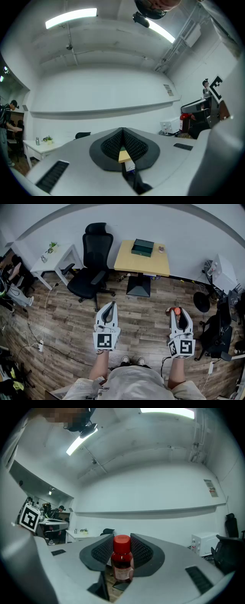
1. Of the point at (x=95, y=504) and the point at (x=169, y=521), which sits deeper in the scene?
The point at (x=95, y=504).
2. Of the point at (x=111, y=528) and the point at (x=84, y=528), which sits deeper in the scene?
The point at (x=84, y=528).
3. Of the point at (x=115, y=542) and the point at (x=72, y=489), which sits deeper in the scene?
The point at (x=72, y=489).
